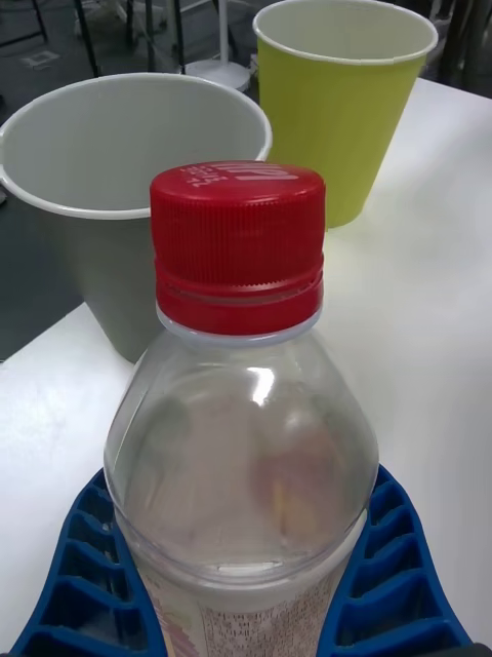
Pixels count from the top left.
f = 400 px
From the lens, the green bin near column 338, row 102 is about 43 cm away.
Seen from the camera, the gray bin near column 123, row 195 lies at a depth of 44 cm.
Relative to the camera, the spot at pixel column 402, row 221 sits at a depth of 61 cm.
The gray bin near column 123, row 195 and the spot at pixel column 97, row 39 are 316 cm apart.
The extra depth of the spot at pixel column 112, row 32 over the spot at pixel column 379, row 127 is 241 cm.
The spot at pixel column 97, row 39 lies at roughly 280 cm from the camera.
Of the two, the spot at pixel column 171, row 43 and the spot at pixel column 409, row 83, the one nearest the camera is the spot at pixel column 409, row 83.
